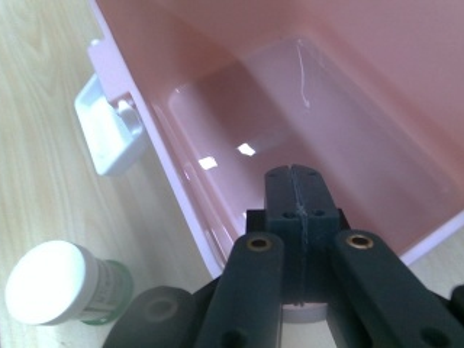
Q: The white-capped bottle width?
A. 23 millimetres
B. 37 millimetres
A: B
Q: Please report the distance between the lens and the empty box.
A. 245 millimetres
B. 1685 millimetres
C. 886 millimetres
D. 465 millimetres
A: A
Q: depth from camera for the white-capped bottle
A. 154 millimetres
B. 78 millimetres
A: A
